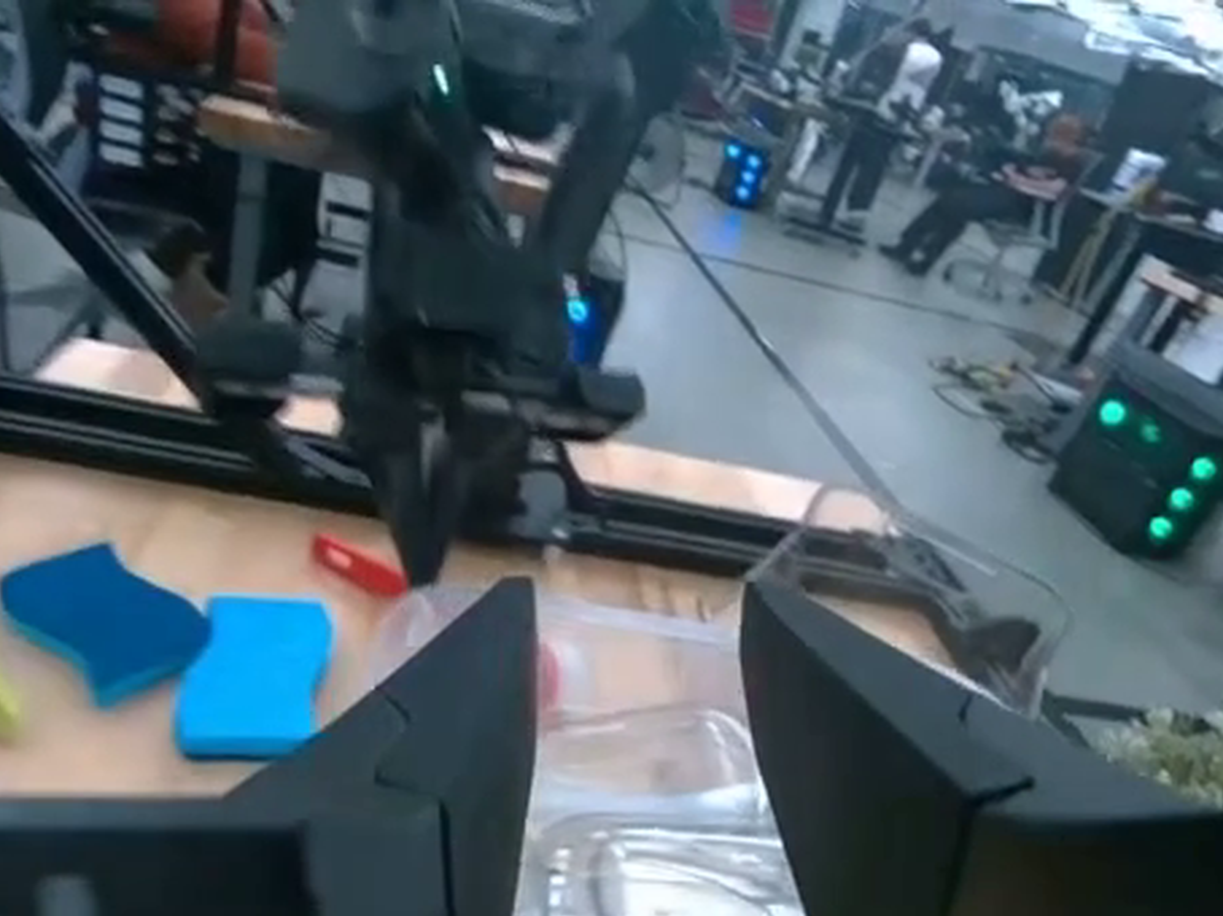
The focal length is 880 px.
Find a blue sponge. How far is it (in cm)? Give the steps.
Pixel: (243, 704)
Opposite edges: (189, 668), (314, 689)
Apparent span = √((314 - 189)² + (689 - 668)²) = 127 px
Real span ≈ 6.3 cm
Distance from the camera = focal length · real span / apparent span = 880 · 6.3 / 127 = 43.7 cm
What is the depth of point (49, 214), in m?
0.520
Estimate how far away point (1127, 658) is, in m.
2.226
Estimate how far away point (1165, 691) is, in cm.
213.2
